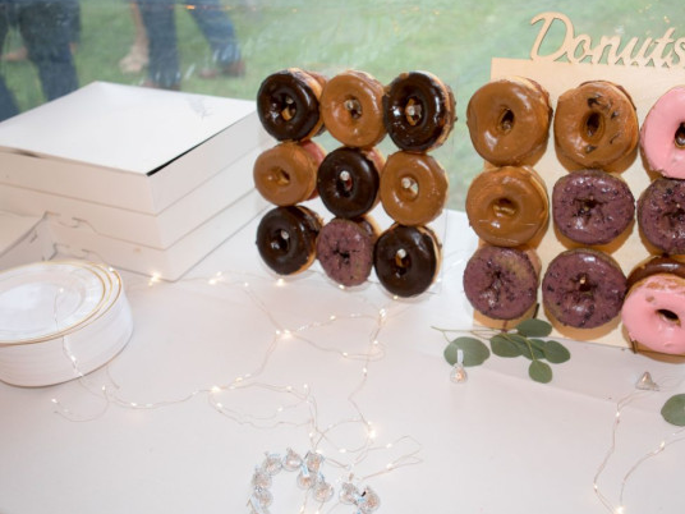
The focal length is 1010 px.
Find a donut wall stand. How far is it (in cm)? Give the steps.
Pixel: (633, 173)
Endpoints: (602, 342), (615, 65)
Span in pixels = sqrt((615 - 602)^2 + (342 - 65)^2) = 277 px
Real span: about 29.9 cm
Distance from the camera = focal length * real span / span in pixels = 1010 * 29.9 / 277 = 109.0 cm
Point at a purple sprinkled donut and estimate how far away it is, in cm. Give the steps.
Pixel: (583, 288)
Endpoints: (542, 290), (625, 285)
Span in pixels = sqrt((625 - 542)^2 + (290 - 285)^2) = 83 px
Real span: about 9.0 cm
Distance from the camera = focal length * real span / span in pixels = 1010 * 9.0 / 83 = 109.5 cm
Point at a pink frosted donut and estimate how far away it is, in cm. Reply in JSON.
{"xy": [684, 133], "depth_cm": 105.3}
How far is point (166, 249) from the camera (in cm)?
123.5
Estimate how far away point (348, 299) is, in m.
1.23
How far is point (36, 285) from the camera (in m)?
1.13
